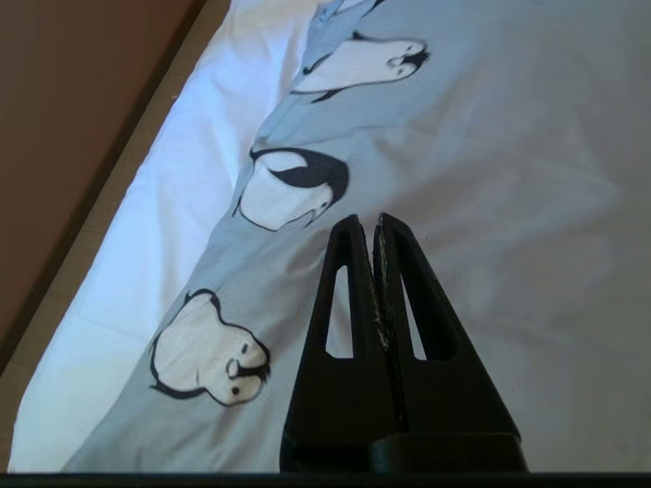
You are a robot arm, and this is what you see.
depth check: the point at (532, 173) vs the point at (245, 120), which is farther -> The point at (245, 120)
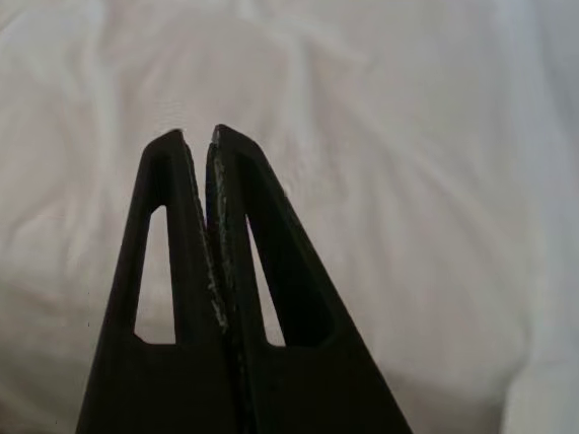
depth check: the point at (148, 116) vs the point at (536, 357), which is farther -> The point at (148, 116)
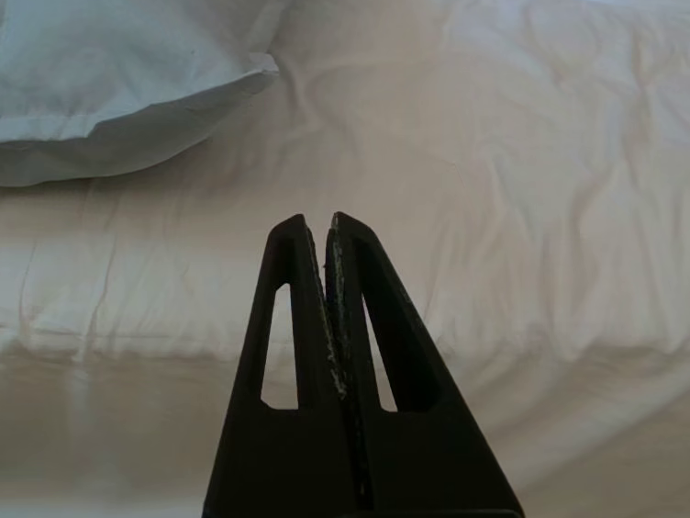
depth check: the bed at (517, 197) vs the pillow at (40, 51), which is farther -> The bed
